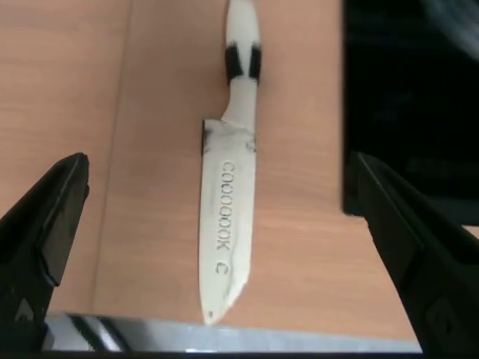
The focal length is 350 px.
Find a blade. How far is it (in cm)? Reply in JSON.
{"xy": [230, 144], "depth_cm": 30.1}
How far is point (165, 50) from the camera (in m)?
0.34
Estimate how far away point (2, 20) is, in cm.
33.6
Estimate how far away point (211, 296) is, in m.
0.28
